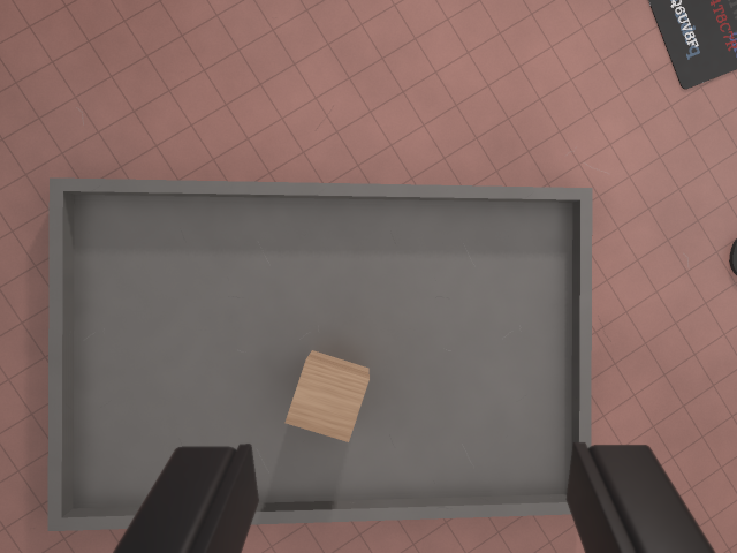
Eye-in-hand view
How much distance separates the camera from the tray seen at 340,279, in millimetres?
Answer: 300 mm
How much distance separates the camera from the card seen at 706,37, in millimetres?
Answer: 304 mm
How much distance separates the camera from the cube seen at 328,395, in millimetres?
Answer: 268 mm
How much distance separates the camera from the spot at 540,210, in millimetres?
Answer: 301 mm
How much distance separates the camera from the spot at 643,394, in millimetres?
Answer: 305 mm
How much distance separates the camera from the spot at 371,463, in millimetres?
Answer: 300 mm
